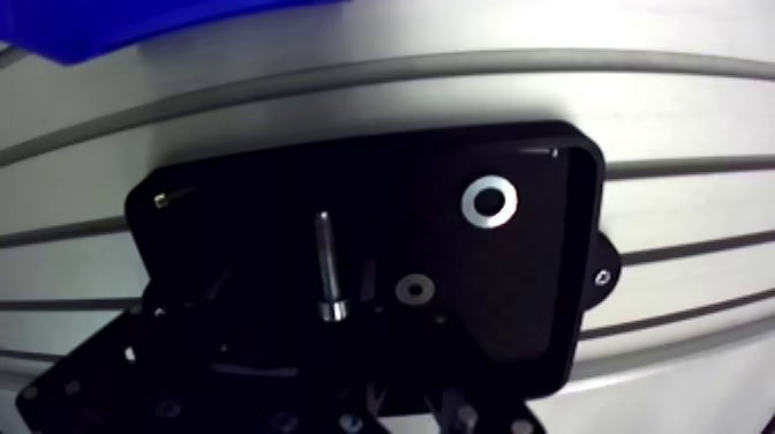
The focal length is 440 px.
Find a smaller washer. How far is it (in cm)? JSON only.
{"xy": [409, 296], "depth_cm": 20.2}
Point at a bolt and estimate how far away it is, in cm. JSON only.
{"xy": [603, 275], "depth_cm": 19.2}
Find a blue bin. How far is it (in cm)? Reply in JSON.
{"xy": [70, 30], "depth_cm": 10.7}
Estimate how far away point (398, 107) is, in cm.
16.6
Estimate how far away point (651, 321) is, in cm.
22.5
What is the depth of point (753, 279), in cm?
21.0
